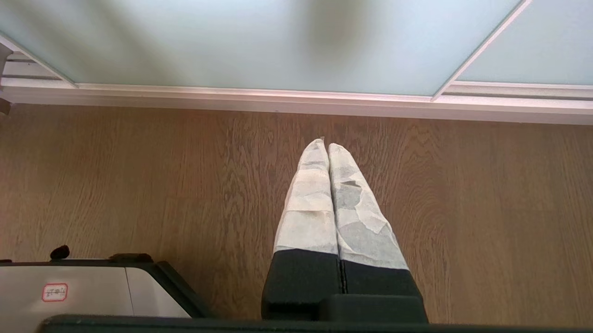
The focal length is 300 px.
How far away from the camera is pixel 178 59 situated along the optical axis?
0.578 m

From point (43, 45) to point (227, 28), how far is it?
0.358m

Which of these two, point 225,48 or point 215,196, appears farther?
point 215,196

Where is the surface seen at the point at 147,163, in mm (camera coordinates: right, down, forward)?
(-369, -11, 732)

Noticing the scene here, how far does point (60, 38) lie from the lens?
526 mm

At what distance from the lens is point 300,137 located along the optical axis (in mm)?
748

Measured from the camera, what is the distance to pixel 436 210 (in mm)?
709

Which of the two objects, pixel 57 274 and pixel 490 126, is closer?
pixel 57 274

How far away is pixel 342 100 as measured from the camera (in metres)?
0.703

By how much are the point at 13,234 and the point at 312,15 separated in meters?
0.820

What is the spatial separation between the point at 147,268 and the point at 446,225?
2.066 ft

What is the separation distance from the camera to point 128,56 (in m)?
0.574

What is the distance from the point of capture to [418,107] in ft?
2.361

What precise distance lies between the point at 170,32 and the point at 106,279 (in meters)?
0.398

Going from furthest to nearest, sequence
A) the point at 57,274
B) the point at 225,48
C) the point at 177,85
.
the point at 177,85, the point at 225,48, the point at 57,274

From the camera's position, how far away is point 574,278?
684 mm

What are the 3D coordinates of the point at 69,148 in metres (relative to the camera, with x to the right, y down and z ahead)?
(-0.567, -0.048, 0.739)

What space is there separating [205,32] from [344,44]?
0.770 ft

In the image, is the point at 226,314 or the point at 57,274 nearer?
the point at 57,274

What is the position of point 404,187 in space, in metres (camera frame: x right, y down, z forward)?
(0.256, 0.048, 0.720)

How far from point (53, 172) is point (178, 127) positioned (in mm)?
316

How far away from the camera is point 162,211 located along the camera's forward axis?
705 mm

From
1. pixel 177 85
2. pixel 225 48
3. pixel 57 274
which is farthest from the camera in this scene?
pixel 177 85
